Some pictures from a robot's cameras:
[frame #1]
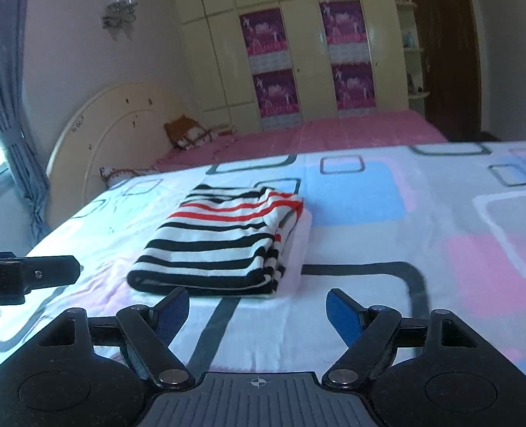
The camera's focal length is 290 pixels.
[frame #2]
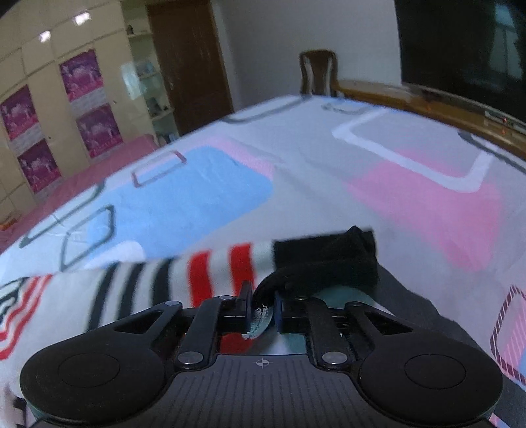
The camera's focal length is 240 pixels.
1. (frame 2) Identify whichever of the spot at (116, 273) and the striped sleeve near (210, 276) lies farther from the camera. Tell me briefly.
I think the spot at (116, 273).
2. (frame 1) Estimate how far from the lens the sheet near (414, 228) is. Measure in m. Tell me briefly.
I'd estimate 0.39 metres.
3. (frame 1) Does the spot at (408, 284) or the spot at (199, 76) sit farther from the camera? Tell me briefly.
The more distant is the spot at (199, 76).
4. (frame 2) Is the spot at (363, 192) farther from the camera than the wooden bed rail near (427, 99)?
no
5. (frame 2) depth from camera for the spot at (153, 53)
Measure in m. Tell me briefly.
Roughly 2.05 metres from the viewpoint.
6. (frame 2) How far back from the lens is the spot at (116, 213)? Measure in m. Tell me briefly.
Somewhere near 0.31 metres.
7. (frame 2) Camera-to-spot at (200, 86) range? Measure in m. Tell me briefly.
Close to 2.64 metres.
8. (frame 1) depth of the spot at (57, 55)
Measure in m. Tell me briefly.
The camera is 1.03 metres from the spot at (57, 55).
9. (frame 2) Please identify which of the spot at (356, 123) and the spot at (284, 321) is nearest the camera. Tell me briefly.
Looks like the spot at (284, 321).
